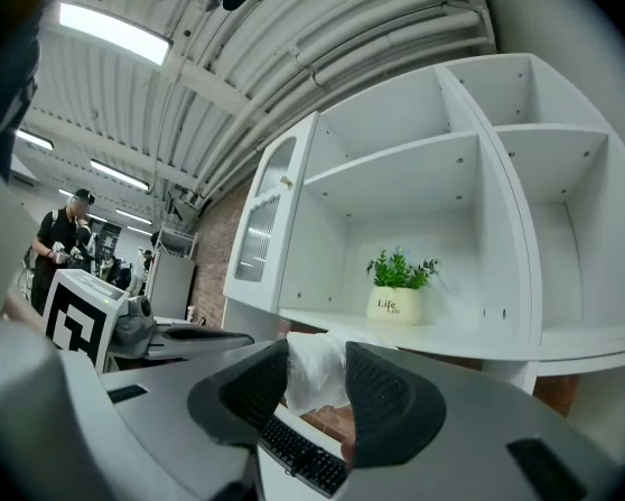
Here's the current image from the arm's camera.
1. Judging from the image, how far is the soft white pack @ x=314, y=377 from the point at x=395, y=159 (mm)? Return JSON.
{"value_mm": 362}
2. Give the depth of the soft white pack @ x=314, y=377 relative to the camera. I need it in mm. Return JSON.
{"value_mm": 93}
3. The point at x=395, y=159 closer than the point at x=268, y=270? Return JSON.
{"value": true}
4. depth of the point at x=257, y=152
I need it in mm. Return JSON.
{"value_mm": 1511}
5. Check: the point at x=169, y=356 nearer than 43 mm to camera? Return JSON.
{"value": false}
